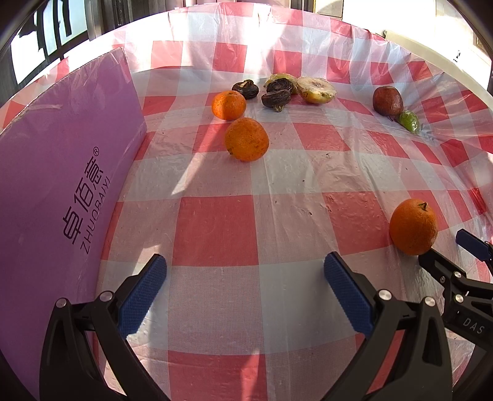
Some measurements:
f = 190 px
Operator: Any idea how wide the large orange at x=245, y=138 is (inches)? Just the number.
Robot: 1.4
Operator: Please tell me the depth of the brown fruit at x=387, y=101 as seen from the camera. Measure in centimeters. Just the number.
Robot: 22.6
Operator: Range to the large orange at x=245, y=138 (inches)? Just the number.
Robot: 5.6
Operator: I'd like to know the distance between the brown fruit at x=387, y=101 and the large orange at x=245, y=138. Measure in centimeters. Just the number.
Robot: 29.2
